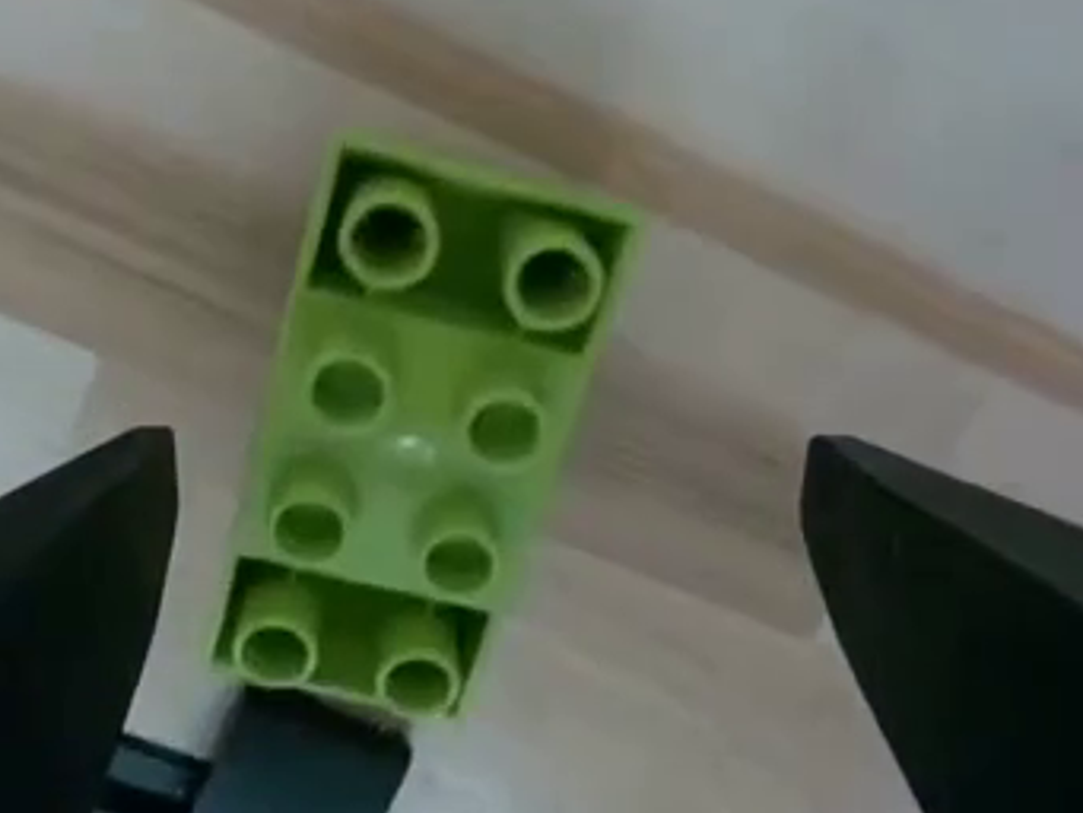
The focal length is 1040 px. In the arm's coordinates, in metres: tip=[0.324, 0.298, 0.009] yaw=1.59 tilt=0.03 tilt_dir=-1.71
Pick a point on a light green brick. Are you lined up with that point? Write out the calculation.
Light green brick: pixel (420, 427)
Spot straight below the gripper: (497, 477)
Gap right in the picture ≈ -0.008 m
Gap up in the picture ≈ 0.006 m
Picture right, in the arm's axes = (cos(yaw), sin(yaw)) = (cos(1.59), sin(1.59)) = (-0.019, 1.000)
Picture up, in the arm's axes = (-sin(yaw), cos(yaw)) = (-1.000, -0.019)
Move = gap right × picture right + gap up × picture up = -0.008 × (-0.019, 1.000) + 0.006 × (-1.000, -0.019) = (-0.006, -0.008) m
Target = tip + move = (0.324, 0.298) + (-0.006, -0.008) = (0.318, 0.290) m
Distance to move = √((-0.006)² + (-0.008)²) = 0.010 m
Lined up (within 0.02 m)? 0.010 < 0.02, so yes
